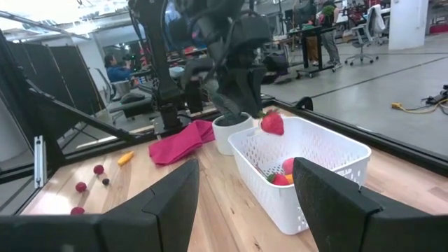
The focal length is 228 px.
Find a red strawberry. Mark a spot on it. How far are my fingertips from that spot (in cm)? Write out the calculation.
Where the fingertips would meet: pixel (246, 165), depth ≈ 10.9 cm
Red strawberry: pixel (272, 124), depth ≈ 31.5 cm
Ahead = object depth - fingertip depth = 31.5 - 10.9 = 20.6 cm
Right of the fingertips ≈ 5.6 cm
Down from the fingertips ≈ -2.3 cm
Distance = √(ahead² + right² + down²) = √(20.6² + 5.6² + (-2.3)²) = 21.5 cm
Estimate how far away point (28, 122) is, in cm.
63.1
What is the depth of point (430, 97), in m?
2.625
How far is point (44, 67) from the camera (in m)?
3.867
